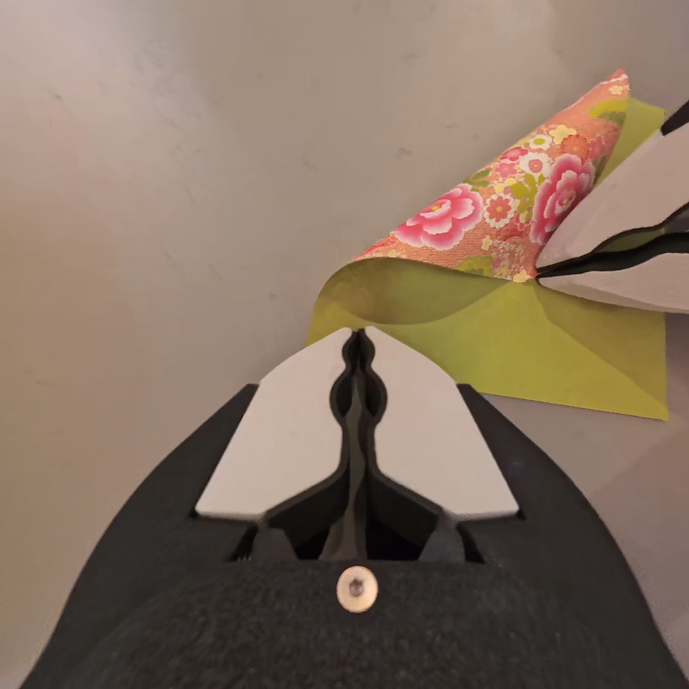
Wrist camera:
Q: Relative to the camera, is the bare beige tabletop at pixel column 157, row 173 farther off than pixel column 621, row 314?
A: Yes.
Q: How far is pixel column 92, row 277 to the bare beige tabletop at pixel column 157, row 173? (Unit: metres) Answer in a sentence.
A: The real-world distance between pixel column 92, row 277 and the bare beige tabletop at pixel column 157, row 173 is approximately 0.059 metres.
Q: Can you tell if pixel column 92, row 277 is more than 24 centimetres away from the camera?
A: No.
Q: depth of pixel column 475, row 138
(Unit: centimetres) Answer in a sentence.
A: Along the camera's viewing axis, pixel column 475, row 138 is 16.6 centimetres out.
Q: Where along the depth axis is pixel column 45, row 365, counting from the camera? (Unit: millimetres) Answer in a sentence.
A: The camera is separated from pixel column 45, row 365 by 153 millimetres.
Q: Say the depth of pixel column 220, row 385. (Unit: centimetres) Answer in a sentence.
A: The depth of pixel column 220, row 385 is 14.6 centimetres.
